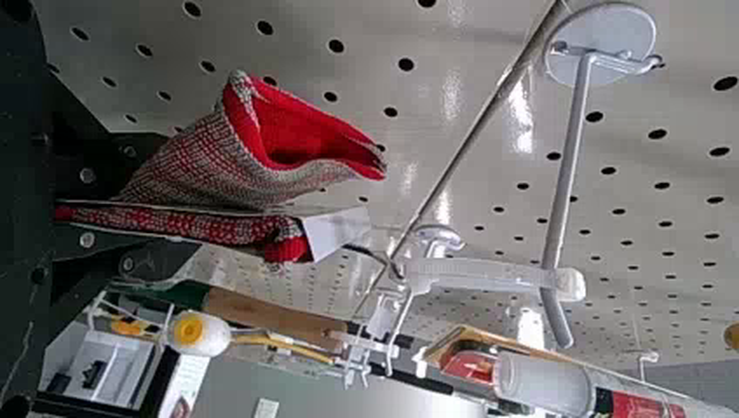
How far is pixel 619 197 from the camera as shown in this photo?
7.94 inches

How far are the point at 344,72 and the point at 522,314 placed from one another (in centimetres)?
34.7

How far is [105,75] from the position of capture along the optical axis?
0.190 metres

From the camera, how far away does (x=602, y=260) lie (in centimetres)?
26.6

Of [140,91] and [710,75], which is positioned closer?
[710,75]

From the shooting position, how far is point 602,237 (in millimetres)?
239

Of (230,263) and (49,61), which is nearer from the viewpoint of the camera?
(49,61)

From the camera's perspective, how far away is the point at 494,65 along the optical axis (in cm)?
14.6

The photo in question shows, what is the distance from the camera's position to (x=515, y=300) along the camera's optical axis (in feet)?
1.247

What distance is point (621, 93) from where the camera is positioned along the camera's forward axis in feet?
0.478

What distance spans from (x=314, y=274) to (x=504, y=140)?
32.0 cm

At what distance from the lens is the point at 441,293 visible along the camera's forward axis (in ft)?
1.344

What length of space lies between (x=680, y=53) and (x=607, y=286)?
0.738ft

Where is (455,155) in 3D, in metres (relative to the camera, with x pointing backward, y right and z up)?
(-0.196, 0.045, 0.027)

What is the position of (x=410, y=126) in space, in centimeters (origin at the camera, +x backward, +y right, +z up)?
(-18.3, 2.0, 4.0)

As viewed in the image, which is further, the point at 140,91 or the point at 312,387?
the point at 312,387

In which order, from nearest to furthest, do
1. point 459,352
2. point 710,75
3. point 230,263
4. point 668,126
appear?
point 710,75 → point 668,126 → point 459,352 → point 230,263

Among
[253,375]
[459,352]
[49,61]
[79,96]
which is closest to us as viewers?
[49,61]

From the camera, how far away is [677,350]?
0.413 m

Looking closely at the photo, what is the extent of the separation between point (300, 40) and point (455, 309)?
0.374m

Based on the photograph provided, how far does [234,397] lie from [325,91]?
2.265 m

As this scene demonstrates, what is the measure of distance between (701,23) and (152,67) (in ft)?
0.714

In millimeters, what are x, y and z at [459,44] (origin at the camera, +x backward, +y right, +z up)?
(-141, 33, 61)
